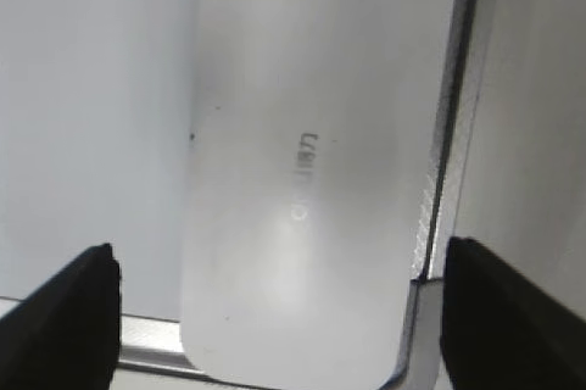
Prompt: With the grey corner cap at pixel (417, 386) as the goal, is the required motion of the eraser at pixel (319, 143) to the left or to the right in the image?
Response: right

Prompt: in the photo, does the grey corner cap at pixel (417, 386) have to go down or up to get to the eraser at pixel (319, 143)?
Response: up

